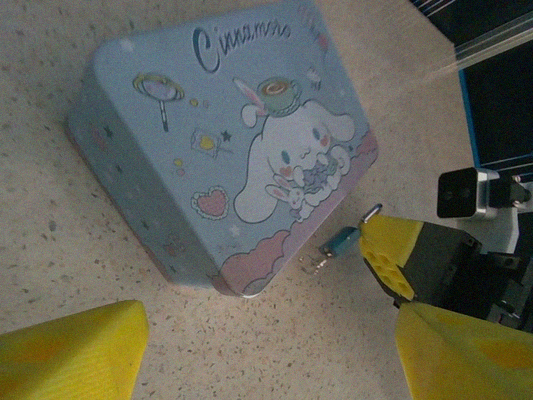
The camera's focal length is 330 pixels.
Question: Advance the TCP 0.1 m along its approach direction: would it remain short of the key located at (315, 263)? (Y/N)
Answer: Y

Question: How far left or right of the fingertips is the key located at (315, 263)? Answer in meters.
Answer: 0.041 m to the right, roughly.

